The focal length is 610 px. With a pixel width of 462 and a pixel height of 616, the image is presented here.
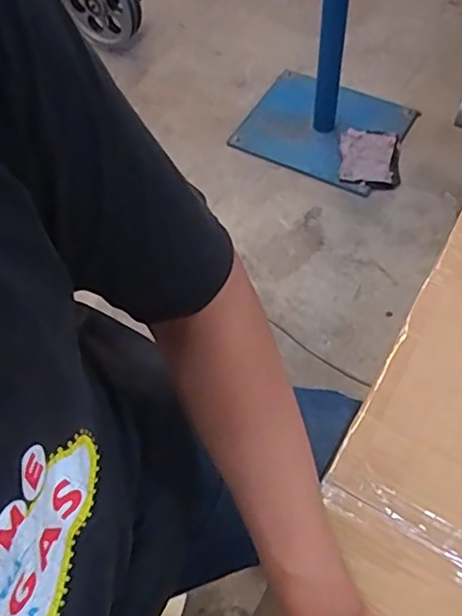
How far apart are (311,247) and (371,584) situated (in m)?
1.139

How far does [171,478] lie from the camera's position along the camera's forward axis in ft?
1.607

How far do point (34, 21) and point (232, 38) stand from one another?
1.868 meters

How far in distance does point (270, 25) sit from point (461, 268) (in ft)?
4.985

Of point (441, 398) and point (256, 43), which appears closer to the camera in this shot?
point (441, 398)

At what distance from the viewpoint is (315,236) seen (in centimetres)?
160.3

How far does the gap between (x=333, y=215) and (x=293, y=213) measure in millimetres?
107

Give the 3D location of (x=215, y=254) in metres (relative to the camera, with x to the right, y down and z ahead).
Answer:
(-0.010, -0.035, 0.393)

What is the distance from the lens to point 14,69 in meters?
0.255

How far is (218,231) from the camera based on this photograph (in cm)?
40.0

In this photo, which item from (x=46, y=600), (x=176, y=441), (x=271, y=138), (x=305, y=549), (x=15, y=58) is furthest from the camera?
(x=271, y=138)

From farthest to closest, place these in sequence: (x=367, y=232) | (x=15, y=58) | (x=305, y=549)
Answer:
1. (x=367, y=232)
2. (x=305, y=549)
3. (x=15, y=58)

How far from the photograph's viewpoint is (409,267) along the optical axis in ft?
4.951

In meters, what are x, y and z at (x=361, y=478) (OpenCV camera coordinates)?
(0.118, 0.154, 0.564)

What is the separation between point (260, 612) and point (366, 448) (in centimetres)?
17.0

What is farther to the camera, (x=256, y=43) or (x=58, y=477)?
(x=256, y=43)

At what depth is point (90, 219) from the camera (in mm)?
319

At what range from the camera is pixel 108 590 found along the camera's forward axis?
38.3cm

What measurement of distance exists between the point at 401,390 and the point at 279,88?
1.448 metres

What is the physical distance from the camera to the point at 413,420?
0.599m

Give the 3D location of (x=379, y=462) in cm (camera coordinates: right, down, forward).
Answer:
(13.6, 14.1, 57.2)

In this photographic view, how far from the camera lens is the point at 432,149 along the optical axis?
169.1cm
